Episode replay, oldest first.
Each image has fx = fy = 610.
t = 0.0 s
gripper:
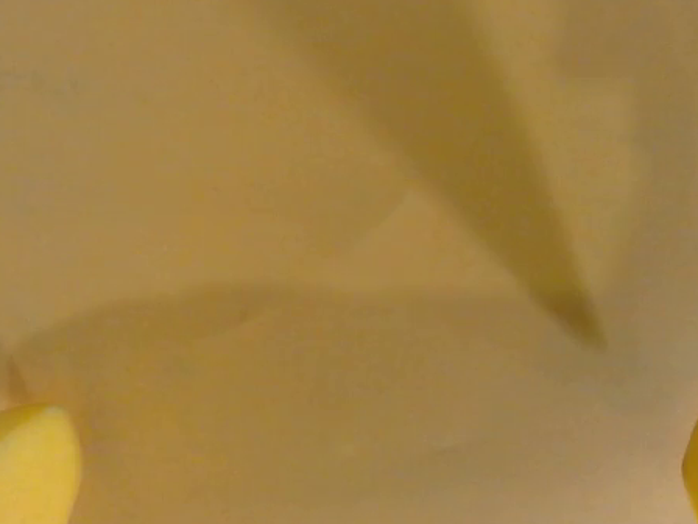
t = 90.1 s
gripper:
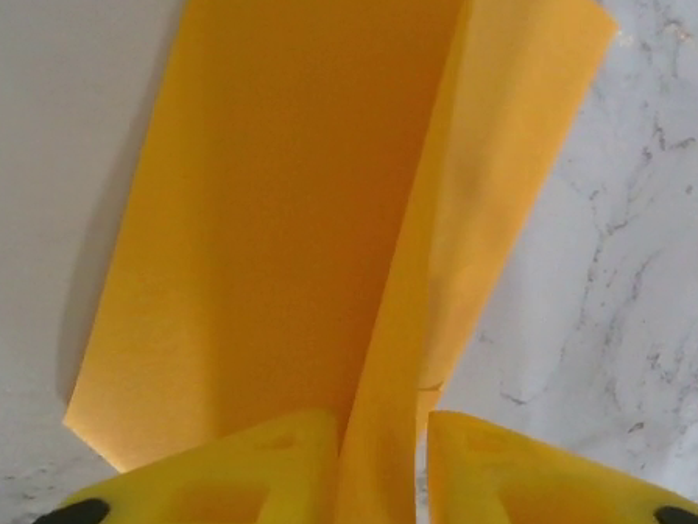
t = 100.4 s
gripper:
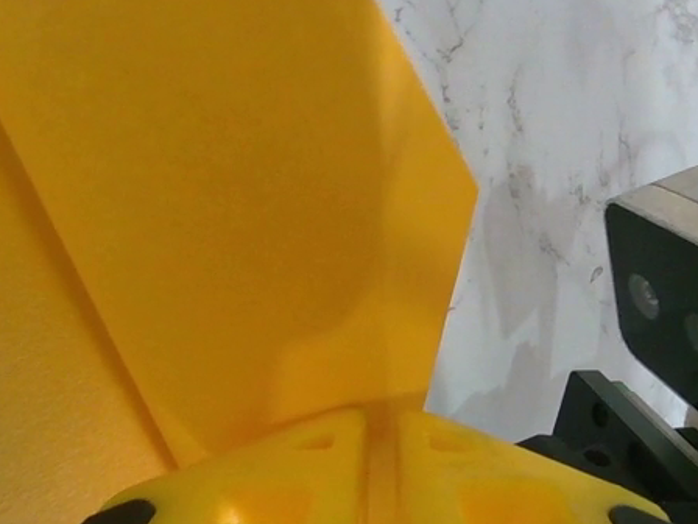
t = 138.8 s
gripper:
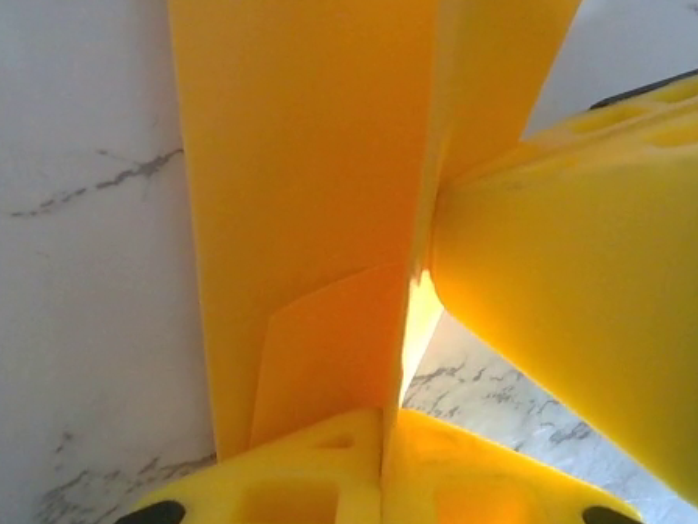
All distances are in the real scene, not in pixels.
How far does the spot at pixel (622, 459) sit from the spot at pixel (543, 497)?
About 9.8cm.

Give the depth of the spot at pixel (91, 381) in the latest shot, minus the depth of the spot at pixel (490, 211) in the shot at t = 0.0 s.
-2.1cm.

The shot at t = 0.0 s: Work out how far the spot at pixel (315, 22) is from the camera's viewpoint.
About 8.4cm.

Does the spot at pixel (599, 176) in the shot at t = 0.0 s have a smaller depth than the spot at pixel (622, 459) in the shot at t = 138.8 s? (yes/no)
Yes.

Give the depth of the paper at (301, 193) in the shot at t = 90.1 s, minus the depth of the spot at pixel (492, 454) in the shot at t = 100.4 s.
3.7cm.

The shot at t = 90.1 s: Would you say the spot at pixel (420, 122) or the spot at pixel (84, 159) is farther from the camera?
The spot at pixel (420, 122).

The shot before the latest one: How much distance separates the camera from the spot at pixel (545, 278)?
About 20.5cm.

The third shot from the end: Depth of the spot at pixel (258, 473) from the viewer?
About 7.2cm.

